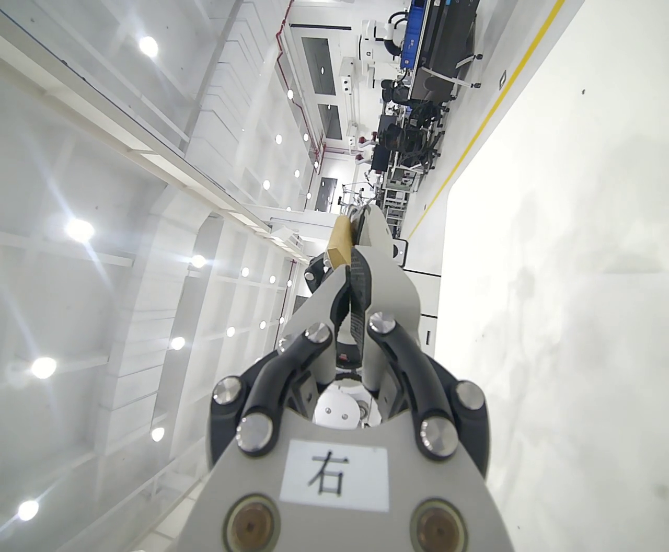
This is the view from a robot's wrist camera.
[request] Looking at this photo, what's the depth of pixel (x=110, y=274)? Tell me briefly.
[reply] The estimated depth of pixel (x=110, y=274) from the camera is 281.3 cm.
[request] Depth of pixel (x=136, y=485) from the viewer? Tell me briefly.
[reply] From the viewpoint of this photo, pixel (x=136, y=485) is 311.6 cm away.
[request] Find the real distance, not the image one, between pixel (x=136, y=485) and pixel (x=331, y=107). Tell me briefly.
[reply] A straight line from pixel (x=136, y=485) to pixel (x=331, y=107) would be 794.8 cm long.
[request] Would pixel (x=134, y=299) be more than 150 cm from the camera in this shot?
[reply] Yes.
